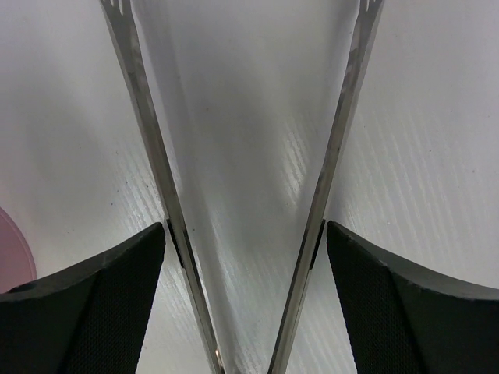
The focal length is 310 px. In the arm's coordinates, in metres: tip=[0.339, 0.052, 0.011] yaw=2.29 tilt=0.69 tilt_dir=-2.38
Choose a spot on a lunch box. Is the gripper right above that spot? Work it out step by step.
Lunch box: pixel (12, 261)
Where the gripper would land: (244, 227)
Offset right in the picture ≈ -0.113 m
Offset up in the picture ≈ -0.013 m
Picture right, in the arm's axes = (cos(yaw), sin(yaw)) = (cos(2.29), sin(2.29)) = (-0.659, 0.752)
Picture up, in the arm's axes = (-sin(yaw), cos(yaw)) = (-0.752, -0.659)
Move = offset right × picture right + offset up × picture up = -0.113 × (-0.659, 0.752) + (-0.013) × (-0.752, -0.659) = (0.084, -0.076) m
New position = tip + move = (0.339, 0.052) + (0.084, -0.076) = (0.423, -0.024) m
Length of the move = √(0.084² + (-0.076)²) = 0.113 m
Lined up (within 0.02 m)? 0.113 ≥ 0.02, so no
